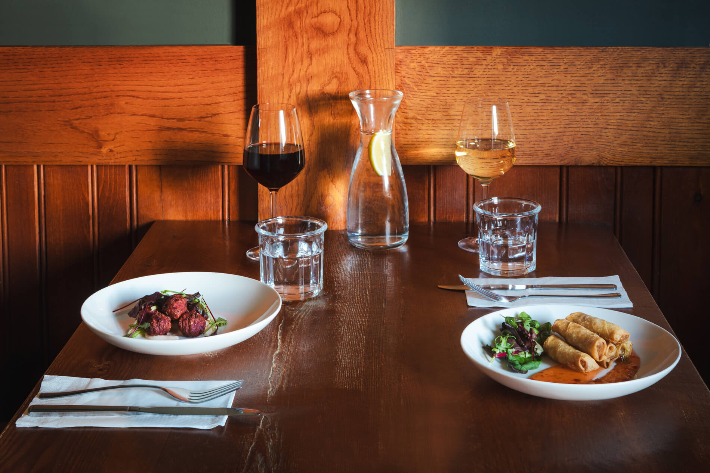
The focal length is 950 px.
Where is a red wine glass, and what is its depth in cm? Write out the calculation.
Location: (272, 150)
Opposite edges: (258, 260), (277, 103)
Span in pixels = √((277 − 258)² + (260 − 103)²) = 158 px
Actual span ≈ 22.8 cm
Distance = focal length × actual span ÷ span in pixels = 950 × 22.8 ÷ 158 = 137.1 cm
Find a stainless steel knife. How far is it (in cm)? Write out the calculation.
Location: (144, 410)
Opposite edges: (29, 408), (259, 413)
Span in pixels = √((259 − 29)² + (413 − 408)²) = 230 px
Actual span ≈ 22.2 cm
Distance = focal length × actual span ÷ span in pixels = 950 × 22.2 ÷ 230 = 91.7 cm
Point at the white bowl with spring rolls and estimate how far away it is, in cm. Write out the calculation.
Location: (590, 354)
Opposite edges: (461, 343), (678, 354)
Span in pixels = √((678 − 461)² + (354 − 343)²) = 217 px
Actual span ≈ 22.9 cm
Distance = focal length × actual span ÷ span in pixels = 950 × 22.9 ÷ 217 = 100.3 cm
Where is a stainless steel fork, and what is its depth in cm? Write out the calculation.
Location: (170, 391)
Opposite edges: (37, 395), (240, 386)
Span in pixels = √((240 − 37)² + (395 − 386)²) = 203 px
Actual span ≈ 20.2 cm
Distance = focal length × actual span ÷ span in pixels = 950 × 20.2 ÷ 203 = 94.5 cm
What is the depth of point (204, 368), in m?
1.03
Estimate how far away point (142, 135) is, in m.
1.64
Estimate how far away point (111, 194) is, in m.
1.70
